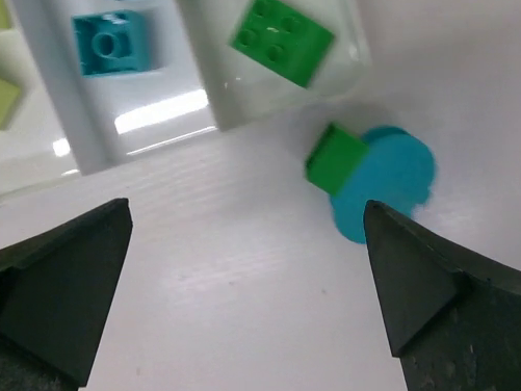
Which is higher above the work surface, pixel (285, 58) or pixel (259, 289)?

pixel (285, 58)

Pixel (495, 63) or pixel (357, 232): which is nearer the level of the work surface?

pixel (495, 63)

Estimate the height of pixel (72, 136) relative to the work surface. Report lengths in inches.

1.0

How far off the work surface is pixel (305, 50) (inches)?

0.8

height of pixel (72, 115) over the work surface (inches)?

0.7

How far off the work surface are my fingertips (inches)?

3.7

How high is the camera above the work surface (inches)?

9.2

